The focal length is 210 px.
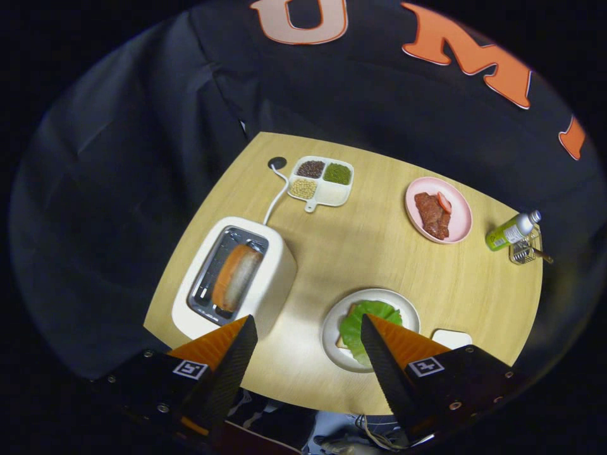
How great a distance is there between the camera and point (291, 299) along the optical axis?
389 mm

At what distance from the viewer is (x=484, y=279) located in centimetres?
36.0

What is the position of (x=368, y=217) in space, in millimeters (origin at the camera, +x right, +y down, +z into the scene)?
(155, -28, 474)

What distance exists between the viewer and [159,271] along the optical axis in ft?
2.377

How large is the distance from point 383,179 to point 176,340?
2.376ft

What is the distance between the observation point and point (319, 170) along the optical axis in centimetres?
53.5

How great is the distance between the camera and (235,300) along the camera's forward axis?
240mm

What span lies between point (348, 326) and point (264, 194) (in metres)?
0.407

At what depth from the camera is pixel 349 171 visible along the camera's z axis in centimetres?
52.9

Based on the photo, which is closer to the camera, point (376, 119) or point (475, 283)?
point (475, 283)

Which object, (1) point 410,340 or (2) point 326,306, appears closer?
(1) point 410,340

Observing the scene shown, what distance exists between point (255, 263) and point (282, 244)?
0.048 m

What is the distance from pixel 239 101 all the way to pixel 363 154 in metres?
0.593

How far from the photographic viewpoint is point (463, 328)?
0.308 m

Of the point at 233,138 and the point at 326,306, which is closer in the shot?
the point at 326,306

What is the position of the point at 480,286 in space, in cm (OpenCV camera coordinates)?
(43.8, 16.3, 35.3)

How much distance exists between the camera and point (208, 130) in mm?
735

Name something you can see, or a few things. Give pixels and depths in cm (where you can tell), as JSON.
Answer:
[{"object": "white plate", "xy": [335, 328], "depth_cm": 34.9}, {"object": "round light-wood table", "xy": [379, 253], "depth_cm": 42.7}, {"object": "small white tray", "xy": [451, 337], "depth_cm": 30.1}, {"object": "bread slice", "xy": [236, 276], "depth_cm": 24.5}, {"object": "green bottle", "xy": [511, 230]}]
